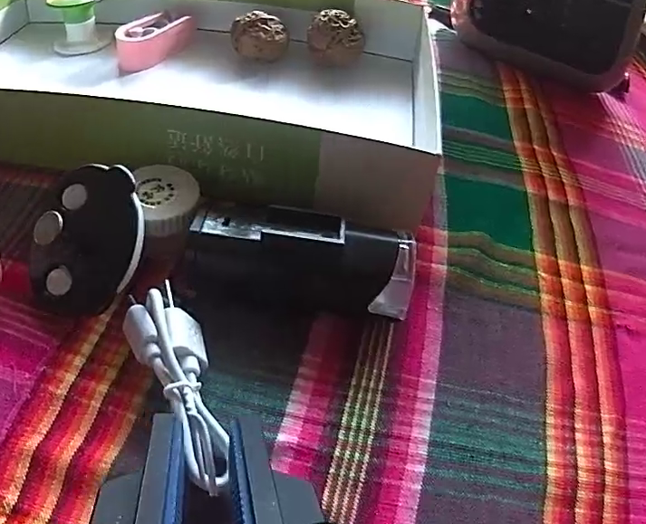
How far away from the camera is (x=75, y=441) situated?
12.6 cm

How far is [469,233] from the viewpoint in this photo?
20.1cm

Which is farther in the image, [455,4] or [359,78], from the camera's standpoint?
[455,4]

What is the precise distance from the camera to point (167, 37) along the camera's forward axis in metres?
0.26

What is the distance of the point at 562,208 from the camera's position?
222 millimetres

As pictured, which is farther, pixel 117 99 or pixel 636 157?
pixel 636 157

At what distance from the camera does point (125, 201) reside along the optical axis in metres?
0.15

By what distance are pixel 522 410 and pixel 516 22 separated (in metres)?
0.23

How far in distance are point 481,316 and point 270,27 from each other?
17.3cm

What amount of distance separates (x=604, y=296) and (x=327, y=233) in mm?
112

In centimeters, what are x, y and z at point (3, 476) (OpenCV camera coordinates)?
(-7.8, 5.4, 11.5)

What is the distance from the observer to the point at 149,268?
168mm

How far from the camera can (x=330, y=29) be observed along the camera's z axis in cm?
25.6

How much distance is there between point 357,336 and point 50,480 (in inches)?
3.70

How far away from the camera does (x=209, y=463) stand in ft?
0.40

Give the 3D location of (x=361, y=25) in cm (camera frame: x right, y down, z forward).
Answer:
(2.5, -12.5, 28.0)

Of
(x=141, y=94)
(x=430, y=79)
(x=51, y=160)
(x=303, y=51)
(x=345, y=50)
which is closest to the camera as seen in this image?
(x=51, y=160)
